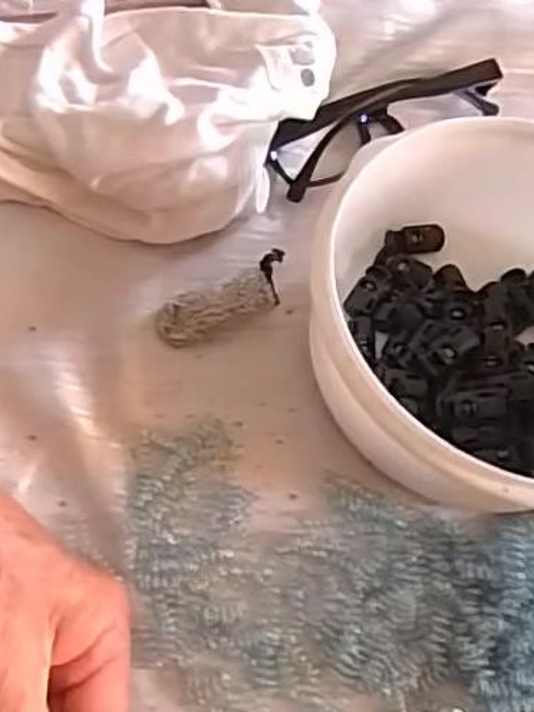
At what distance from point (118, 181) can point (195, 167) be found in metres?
0.037

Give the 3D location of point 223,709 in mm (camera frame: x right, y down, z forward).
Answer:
(-18, 130, 314)

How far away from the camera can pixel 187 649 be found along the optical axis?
318mm

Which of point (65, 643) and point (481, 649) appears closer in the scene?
point (65, 643)

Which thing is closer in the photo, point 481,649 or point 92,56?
point 481,649

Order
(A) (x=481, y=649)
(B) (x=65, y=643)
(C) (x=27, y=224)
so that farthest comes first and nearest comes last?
(C) (x=27, y=224)
(A) (x=481, y=649)
(B) (x=65, y=643)

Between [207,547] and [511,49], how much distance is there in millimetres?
314

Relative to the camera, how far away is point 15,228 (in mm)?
383

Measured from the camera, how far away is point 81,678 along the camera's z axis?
0.897ft

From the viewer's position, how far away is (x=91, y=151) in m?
0.358

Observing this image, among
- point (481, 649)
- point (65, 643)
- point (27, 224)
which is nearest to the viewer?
point (65, 643)

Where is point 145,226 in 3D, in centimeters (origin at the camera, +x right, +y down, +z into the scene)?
(-5.7, -6.1, 36.9)

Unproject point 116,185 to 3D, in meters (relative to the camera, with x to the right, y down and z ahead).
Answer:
(-0.070, -0.079, 0.362)

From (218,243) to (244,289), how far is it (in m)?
0.036

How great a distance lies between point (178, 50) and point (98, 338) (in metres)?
0.153

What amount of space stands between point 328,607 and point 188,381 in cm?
10.9

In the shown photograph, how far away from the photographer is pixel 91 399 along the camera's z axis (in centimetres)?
35.1

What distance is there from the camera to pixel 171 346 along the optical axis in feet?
1.202

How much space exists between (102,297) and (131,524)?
0.106m

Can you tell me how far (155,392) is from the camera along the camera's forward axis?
356 millimetres

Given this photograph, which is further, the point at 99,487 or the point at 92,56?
the point at 92,56

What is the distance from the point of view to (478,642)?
32.7 cm

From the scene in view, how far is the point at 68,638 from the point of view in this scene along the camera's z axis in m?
0.270
